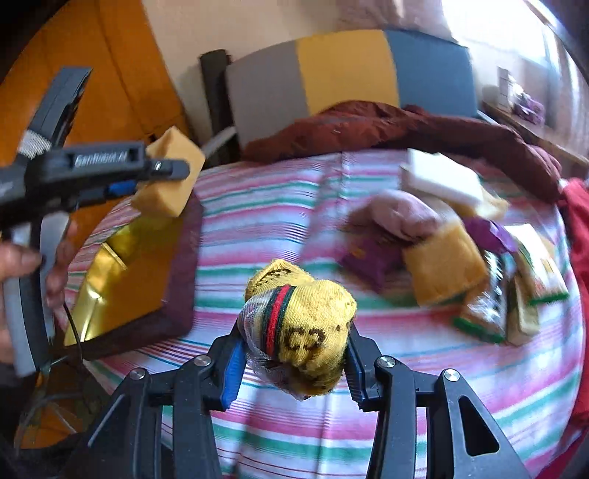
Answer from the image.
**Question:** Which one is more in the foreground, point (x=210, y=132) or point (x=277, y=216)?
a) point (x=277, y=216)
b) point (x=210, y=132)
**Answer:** a

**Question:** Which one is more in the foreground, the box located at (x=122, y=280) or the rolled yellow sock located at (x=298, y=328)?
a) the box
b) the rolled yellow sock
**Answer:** b

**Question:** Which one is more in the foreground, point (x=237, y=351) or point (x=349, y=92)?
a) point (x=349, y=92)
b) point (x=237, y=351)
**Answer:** b

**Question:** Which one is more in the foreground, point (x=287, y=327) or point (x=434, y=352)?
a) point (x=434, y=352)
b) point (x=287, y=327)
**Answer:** b

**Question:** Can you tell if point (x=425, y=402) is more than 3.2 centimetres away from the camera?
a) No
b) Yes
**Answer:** b

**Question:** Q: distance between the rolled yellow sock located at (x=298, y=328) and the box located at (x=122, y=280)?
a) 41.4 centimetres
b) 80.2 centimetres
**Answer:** a

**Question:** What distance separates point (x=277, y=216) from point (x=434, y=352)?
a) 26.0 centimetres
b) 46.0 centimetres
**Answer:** a

